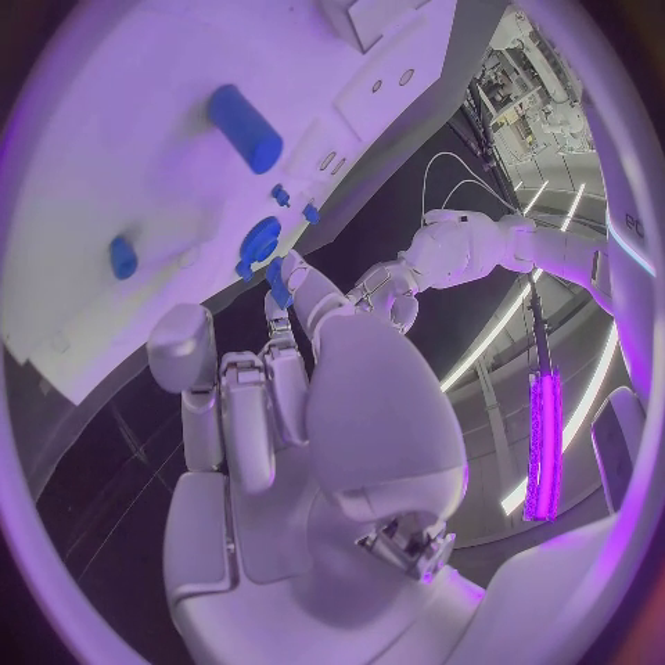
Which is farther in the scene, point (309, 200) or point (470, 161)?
point (470, 161)

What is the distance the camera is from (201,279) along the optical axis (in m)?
0.177

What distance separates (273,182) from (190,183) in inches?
4.00

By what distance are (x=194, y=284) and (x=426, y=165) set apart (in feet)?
2.438

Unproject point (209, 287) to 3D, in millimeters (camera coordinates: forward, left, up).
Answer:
(208, 148, 45)

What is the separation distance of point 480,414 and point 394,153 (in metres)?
3.061

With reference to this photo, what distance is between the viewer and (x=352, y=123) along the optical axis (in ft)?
0.486

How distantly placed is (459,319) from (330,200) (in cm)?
112.5

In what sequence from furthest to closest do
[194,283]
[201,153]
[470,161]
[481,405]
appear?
[481,405] → [470,161] → [194,283] → [201,153]

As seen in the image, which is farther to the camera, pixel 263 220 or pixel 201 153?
pixel 263 220

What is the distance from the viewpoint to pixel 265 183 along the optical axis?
0.146 meters

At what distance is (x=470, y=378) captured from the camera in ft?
8.507

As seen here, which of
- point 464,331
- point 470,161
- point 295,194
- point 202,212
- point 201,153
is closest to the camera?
point 201,153

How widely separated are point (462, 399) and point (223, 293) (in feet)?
11.336

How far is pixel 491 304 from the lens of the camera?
101.6 cm

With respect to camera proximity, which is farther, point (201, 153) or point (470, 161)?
point (470, 161)

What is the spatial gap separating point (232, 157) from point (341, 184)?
0.890ft

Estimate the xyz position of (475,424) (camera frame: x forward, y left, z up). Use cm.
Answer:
(208.8, -217.7, -108.9)

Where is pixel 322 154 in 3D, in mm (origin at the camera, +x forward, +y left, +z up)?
(164, 5, 149)

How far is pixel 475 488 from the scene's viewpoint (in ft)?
5.588

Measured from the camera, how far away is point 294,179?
0.178 meters

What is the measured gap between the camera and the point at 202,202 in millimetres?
92

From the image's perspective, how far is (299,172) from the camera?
6.40 inches
